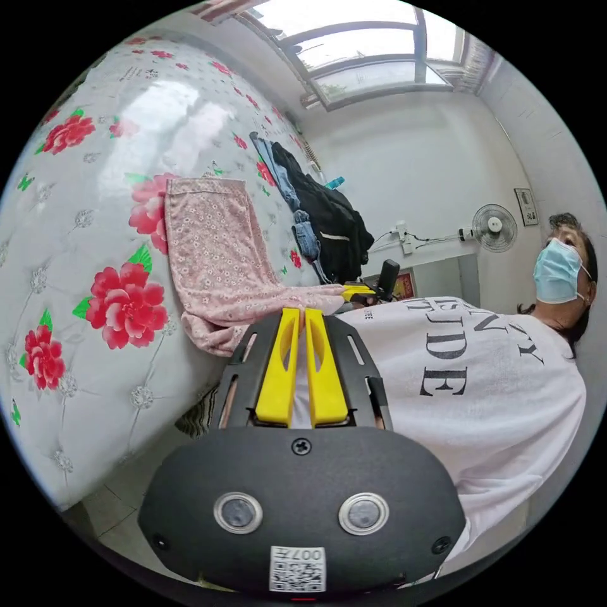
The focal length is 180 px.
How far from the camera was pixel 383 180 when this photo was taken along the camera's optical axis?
1360 mm

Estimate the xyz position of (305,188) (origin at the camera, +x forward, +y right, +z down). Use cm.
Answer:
(81.5, -0.2, -63.6)

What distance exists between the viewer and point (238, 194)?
36.2 centimetres

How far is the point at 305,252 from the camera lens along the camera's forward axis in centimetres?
74.5

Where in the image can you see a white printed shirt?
(468, 385)

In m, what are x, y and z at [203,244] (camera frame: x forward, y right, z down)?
(0.296, -0.196, -0.125)

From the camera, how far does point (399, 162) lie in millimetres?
1229

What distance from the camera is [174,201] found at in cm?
24.1

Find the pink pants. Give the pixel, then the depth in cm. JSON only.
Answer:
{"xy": [218, 259], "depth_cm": 32.0}

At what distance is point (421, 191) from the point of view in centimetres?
125.4

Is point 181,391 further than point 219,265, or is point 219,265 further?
point 219,265

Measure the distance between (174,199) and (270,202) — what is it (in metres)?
0.422

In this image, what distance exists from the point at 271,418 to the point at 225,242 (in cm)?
36.8

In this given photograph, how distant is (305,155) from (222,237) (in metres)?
1.651

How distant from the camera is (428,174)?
1.156 m

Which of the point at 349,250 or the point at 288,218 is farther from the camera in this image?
the point at 349,250

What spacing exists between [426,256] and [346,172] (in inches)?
45.37

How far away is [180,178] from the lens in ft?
0.805

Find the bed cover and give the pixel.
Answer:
(81, 253)
